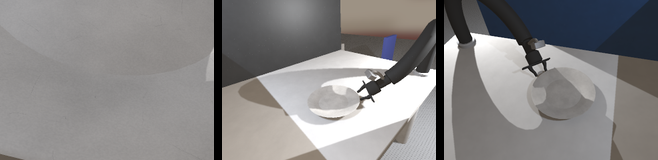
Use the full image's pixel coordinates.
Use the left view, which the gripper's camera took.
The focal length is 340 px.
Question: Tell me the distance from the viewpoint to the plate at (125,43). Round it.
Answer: about 0.15 m

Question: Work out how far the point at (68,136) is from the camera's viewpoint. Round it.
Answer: about 0.11 m

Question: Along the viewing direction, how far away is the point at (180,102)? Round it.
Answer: about 0.13 m

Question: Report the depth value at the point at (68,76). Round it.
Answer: about 0.14 m

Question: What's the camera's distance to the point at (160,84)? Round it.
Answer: about 0.14 m

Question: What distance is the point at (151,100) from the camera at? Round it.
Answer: about 0.13 m

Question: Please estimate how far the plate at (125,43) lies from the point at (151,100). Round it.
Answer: about 0.03 m

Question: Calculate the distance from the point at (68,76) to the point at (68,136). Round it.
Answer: about 0.03 m

